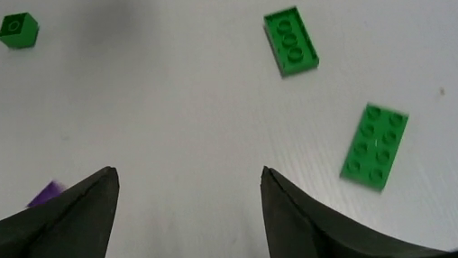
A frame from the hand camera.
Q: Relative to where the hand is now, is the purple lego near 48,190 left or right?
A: left
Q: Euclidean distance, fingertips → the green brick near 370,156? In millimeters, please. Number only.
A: 174
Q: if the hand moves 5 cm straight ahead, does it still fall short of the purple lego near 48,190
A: yep
